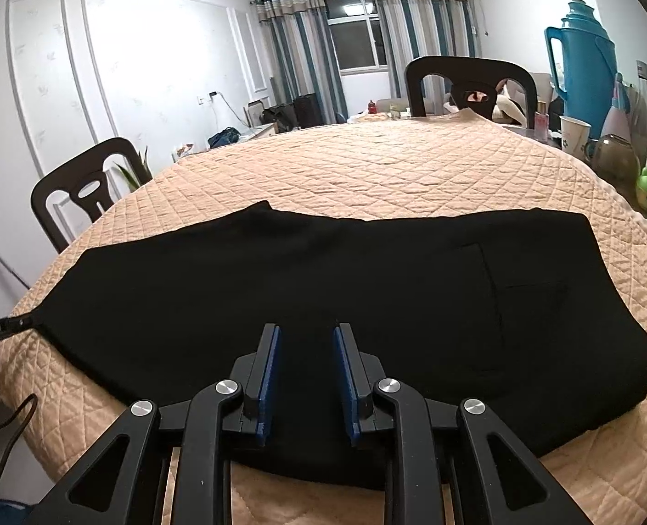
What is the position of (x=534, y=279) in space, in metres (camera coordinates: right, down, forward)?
(0.130, 0.010, 0.137)

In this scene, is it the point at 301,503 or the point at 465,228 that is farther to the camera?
the point at 465,228

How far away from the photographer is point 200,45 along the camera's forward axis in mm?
2053

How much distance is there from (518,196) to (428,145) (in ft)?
0.727

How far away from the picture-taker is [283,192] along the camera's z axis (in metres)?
0.359

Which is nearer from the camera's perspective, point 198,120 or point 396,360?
point 396,360

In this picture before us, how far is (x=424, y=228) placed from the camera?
0.204 meters

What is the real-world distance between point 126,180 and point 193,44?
167.4cm

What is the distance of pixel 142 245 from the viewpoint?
0.981 feet

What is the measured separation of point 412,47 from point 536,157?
13.715 feet

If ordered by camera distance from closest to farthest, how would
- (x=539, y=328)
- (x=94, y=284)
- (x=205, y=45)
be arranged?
(x=539, y=328), (x=94, y=284), (x=205, y=45)

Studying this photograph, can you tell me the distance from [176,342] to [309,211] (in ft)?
0.630

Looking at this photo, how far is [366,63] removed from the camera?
3.457 m

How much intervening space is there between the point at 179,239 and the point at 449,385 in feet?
0.958

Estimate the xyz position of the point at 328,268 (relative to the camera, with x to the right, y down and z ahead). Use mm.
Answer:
(4, 4, 199)

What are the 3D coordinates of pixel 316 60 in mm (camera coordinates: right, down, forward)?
(-51, -3025, 3447)

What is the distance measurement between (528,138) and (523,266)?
0.408 m

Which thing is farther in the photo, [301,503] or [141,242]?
[141,242]

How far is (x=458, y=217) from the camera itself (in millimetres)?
205

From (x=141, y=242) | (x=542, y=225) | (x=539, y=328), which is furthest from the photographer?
(x=141, y=242)

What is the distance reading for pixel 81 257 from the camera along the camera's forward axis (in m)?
0.322

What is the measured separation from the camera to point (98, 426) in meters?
0.118

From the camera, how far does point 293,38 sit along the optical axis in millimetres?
3245
